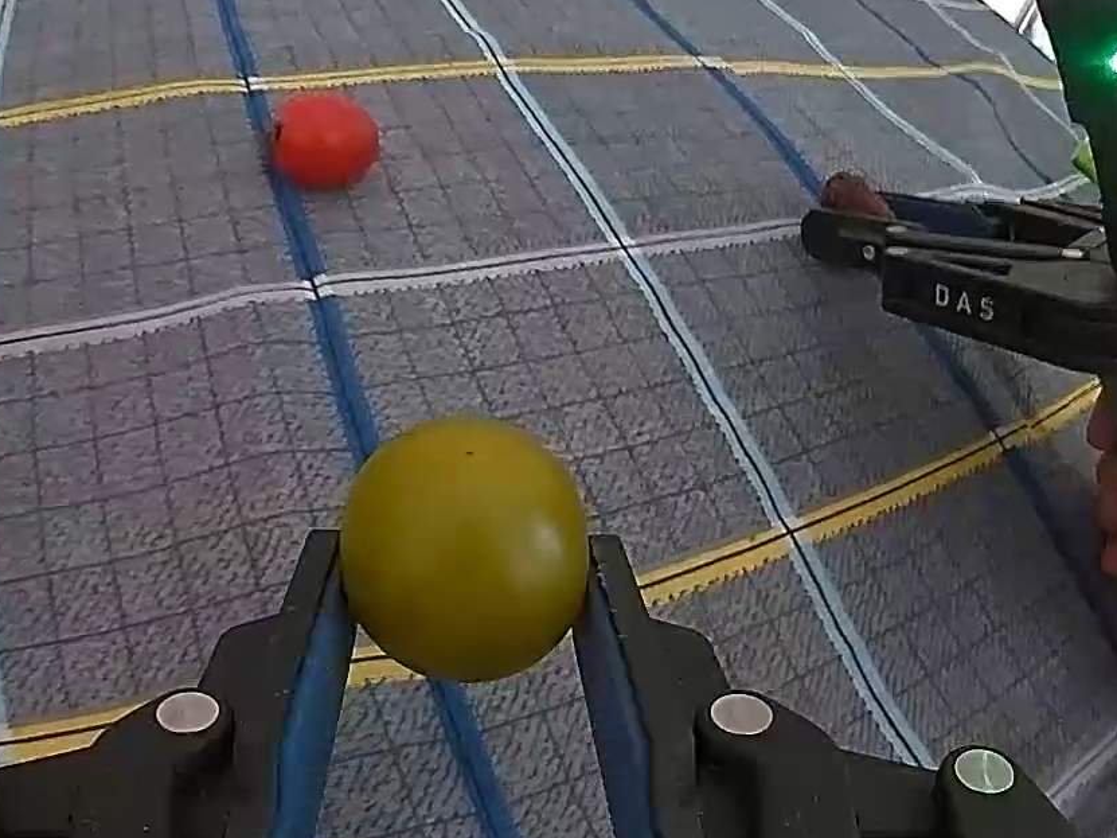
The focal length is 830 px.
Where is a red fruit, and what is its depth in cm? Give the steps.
Pixel: (324, 143)
Endpoints: (272, 141), (378, 141)
Span in pixels = 378 − 272 = 106 px
Real span ≈ 3.3 cm
Distance = focal length × real span / span in pixels = 830 × 3.3 / 106 = 25.8 cm
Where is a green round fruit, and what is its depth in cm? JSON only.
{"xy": [467, 537], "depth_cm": 9.6}
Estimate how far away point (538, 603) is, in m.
0.097
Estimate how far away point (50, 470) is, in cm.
18.3
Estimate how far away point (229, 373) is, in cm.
21.0
